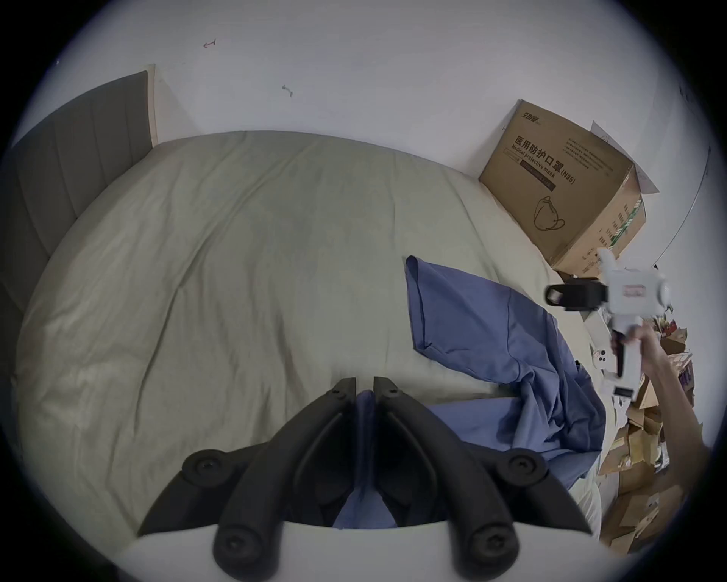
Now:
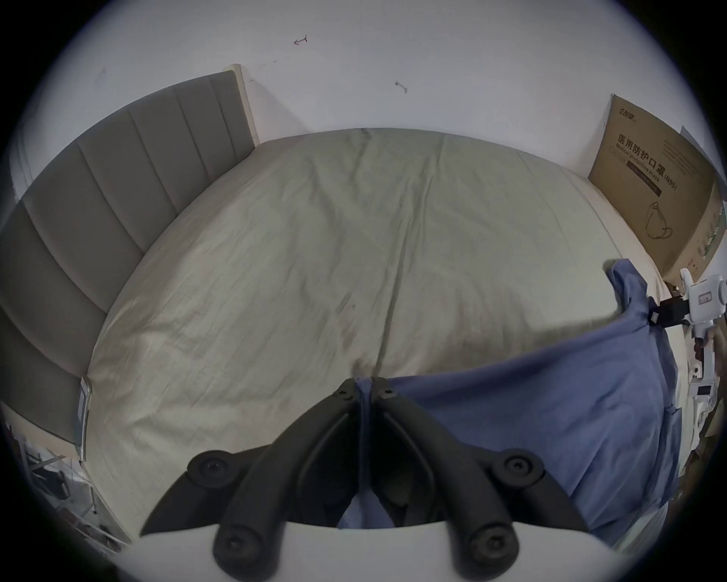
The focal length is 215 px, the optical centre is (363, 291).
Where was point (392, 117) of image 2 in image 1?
[275, 120]
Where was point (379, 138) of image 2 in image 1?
[252, 141]
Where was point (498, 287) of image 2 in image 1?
[276, 271]
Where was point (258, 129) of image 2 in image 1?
[158, 130]
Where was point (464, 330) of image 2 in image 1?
[227, 309]
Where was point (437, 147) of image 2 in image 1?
[302, 148]
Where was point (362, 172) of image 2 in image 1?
[212, 176]
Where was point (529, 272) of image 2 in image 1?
[322, 257]
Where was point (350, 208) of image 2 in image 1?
[185, 210]
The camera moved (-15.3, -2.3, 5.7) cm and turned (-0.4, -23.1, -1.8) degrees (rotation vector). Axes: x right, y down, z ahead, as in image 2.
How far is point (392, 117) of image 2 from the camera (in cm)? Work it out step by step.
In image 1: (275, 120)
Lens distortion: too large to triangulate
Estimated depth ≈ 60.1 cm
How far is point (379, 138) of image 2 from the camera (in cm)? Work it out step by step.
In image 1: (252, 141)
Lens distortion: too large to triangulate
Estimated depth ≈ 53.3 cm
